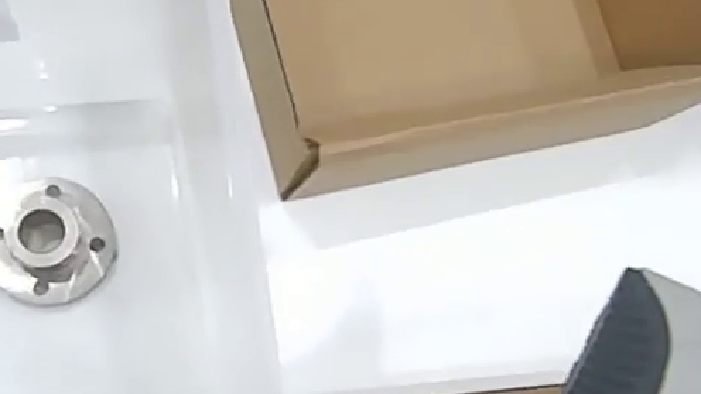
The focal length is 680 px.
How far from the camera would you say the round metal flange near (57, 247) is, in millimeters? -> 278 millimetres
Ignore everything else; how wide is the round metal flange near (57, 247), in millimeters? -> 54 millimetres
